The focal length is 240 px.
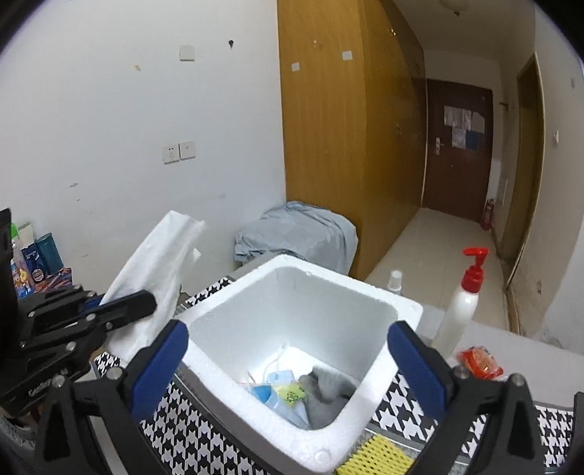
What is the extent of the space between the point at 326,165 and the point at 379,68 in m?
0.75

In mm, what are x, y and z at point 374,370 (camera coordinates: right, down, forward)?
(56, 87, 134)

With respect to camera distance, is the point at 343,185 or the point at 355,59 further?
the point at 343,185

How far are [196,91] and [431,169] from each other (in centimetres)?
326.3

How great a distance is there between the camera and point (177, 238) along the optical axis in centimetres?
14.3

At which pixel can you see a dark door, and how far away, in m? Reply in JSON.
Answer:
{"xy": [458, 143], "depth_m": 2.564}

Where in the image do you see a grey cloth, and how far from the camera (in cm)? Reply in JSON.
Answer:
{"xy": [326, 388], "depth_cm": 22.6}

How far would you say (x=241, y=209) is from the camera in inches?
54.28

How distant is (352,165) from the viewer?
1269mm

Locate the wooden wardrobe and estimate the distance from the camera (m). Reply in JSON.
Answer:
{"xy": [326, 124], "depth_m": 1.266}

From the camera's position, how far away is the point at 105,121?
25.87 inches

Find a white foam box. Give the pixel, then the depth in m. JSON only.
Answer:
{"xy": [326, 455], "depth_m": 0.084}

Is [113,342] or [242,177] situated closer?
[113,342]

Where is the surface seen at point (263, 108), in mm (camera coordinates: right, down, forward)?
(-167, -791, 1291)

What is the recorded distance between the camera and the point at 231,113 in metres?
1.13

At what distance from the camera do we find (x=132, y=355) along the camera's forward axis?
4.46 inches

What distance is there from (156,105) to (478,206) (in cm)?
378.8

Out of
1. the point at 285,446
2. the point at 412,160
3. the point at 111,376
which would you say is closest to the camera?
the point at 111,376

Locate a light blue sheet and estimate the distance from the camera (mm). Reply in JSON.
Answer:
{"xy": [298, 233], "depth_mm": 1281}

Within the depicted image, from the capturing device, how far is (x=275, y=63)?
123.7cm

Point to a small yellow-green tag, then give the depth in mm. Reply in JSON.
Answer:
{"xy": [293, 394], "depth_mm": 207}

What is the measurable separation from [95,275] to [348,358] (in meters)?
1.07

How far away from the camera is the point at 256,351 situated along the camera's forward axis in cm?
26.5
